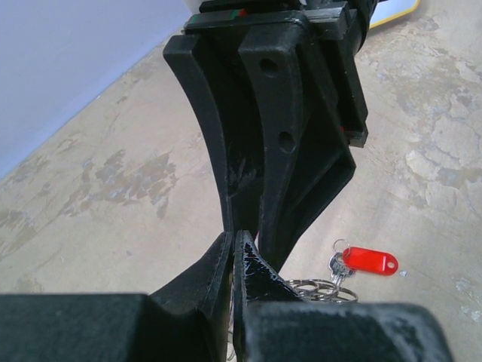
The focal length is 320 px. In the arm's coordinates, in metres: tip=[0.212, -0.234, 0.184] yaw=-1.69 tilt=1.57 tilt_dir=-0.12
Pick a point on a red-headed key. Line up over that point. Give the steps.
Red-headed key: at (368, 260)
Where the gripper would land: (294, 347)
Offset right in the image ≈ 0.076 m
Offset up in the image ≈ 0.066 m
Image right, in the arm's axes = (cos(yaw), sin(yaw)) = (cos(-1.69), sin(-1.69)) = (-0.119, -0.993)
Image up, in the arm's axes = (-sin(yaw), cos(yaw)) = (0.993, -0.119)
Move = offset right × image right + offset up × image up = 0.076 × (-0.119, -0.993) + 0.066 × (0.993, -0.119) = (0.056, -0.083) m
New position = tip + move = (0.212, -0.234) + (0.056, -0.083) = (0.268, -0.317) m
Distance to move = √(0.056² + (-0.083)²) = 0.100 m
Already lined up (within 0.02 m)? 0.100 ≥ 0.02, so no
